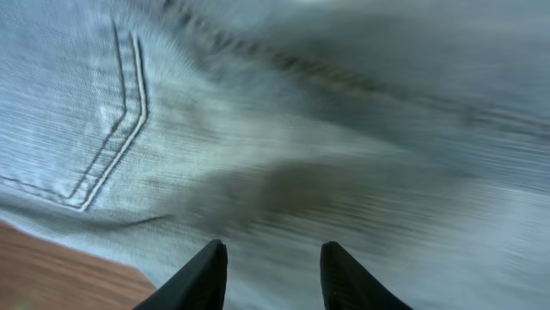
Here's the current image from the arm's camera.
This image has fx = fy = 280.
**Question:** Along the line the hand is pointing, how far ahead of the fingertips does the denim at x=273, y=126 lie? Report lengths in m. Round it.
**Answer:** Roughly 0.07 metres.

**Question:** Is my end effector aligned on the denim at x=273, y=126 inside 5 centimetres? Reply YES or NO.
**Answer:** YES

